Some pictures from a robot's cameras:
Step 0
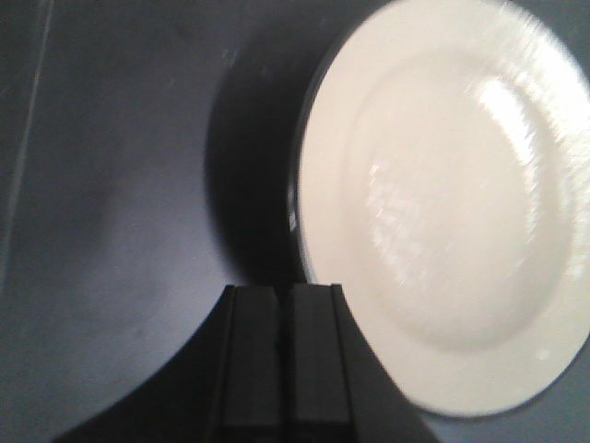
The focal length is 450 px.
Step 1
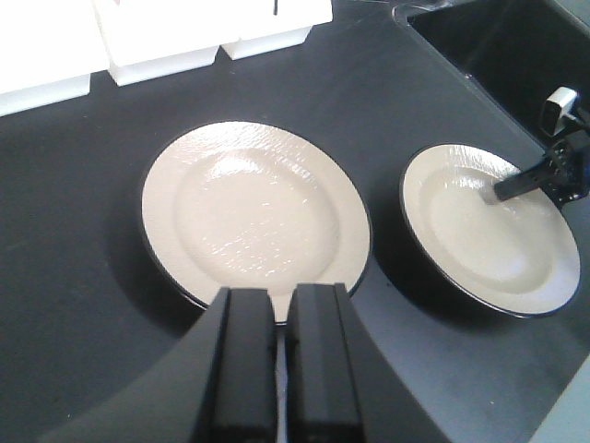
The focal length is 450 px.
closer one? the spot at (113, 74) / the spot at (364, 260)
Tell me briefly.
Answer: Going with the spot at (364, 260).
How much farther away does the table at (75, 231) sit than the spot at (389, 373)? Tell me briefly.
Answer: 34.0 cm farther.
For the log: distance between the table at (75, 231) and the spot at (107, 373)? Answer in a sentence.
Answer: The distance is about 13.5 cm.
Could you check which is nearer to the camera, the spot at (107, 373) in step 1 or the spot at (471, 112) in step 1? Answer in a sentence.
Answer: The spot at (107, 373) in step 1 is nearer the lens.
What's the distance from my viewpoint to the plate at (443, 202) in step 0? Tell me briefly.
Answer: Roughly 25.9 cm.
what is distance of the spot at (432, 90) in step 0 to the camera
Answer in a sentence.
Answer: The camera is 25.8 cm from the spot at (432, 90) in step 0.
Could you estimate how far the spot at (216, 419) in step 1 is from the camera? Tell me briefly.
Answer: About 7.6 cm from the camera.
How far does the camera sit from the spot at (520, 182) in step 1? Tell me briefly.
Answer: 54.7 cm from the camera.
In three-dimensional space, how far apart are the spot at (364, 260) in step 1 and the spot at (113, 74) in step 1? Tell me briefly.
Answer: About 33.6 cm apart.
